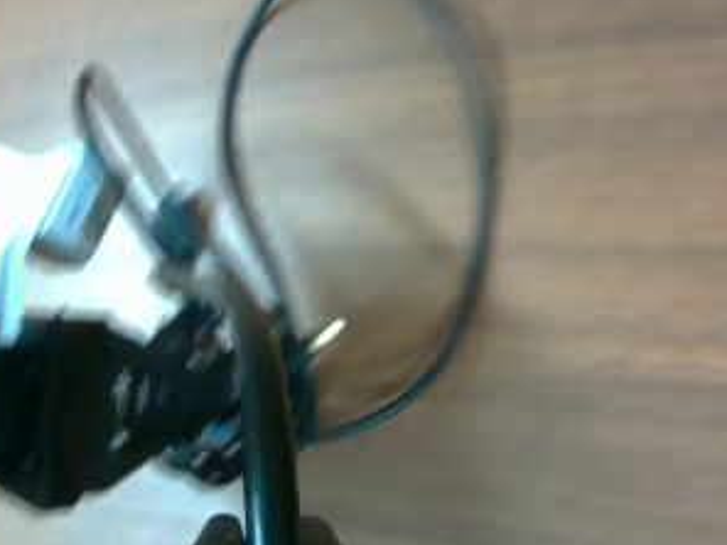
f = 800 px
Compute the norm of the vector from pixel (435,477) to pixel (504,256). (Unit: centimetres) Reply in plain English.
Measured in 3D, the distance from pixel (435,477) to pixel (504,256) is 10.6 centimetres.
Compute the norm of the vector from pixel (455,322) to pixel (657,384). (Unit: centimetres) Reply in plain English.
Measured in 3D, the distance from pixel (455,322) to pixel (657,384) is 8.8 centimetres.
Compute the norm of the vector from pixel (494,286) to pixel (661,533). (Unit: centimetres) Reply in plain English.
Measured in 3D, the distance from pixel (494,286) to pixel (661,533) is 12.2 centimetres.
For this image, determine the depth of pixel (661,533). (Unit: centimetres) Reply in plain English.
The z-distance from the camera to pixel (661,533) is 33.4 centimetres.
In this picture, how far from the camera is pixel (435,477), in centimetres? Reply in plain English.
From the viewpoint of this photo, pixel (435,477) is 36.8 centimetres away.
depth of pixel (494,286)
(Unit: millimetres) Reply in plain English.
Pixel (494,286) is at a depth of 377 millimetres.
